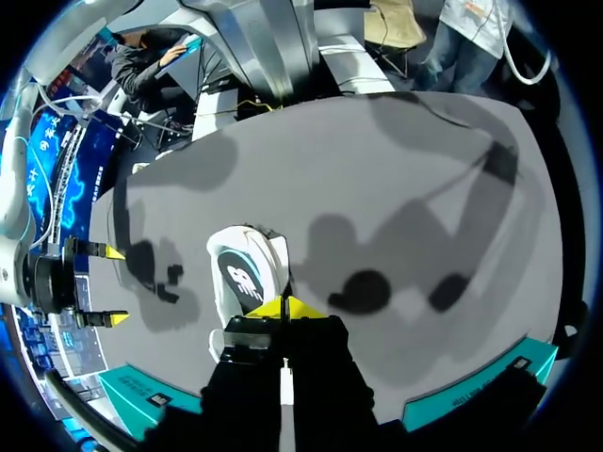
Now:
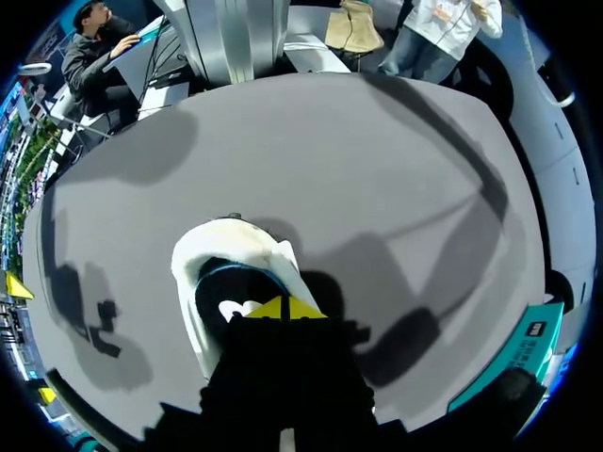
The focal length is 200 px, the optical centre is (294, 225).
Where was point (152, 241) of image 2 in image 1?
[205, 229]
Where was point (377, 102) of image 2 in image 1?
[377, 124]
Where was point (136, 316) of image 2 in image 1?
[189, 275]
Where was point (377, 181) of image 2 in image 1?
[357, 199]
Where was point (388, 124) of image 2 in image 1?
[382, 147]
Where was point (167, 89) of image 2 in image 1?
[218, 95]
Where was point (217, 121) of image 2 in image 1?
[249, 149]
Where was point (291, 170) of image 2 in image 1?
[294, 189]
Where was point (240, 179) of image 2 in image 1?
[262, 194]
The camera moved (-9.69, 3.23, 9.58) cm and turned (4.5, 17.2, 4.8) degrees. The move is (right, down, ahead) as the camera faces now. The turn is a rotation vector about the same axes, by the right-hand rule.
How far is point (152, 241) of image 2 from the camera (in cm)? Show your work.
Same point in image 1: (205, 229)
Lens distortion: too large to triangulate
Estimated depth ≈ 18.8 cm
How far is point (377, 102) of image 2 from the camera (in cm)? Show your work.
Same point in image 1: (377, 124)
Lens distortion: too large to triangulate
Estimated depth ≈ 25.8 cm
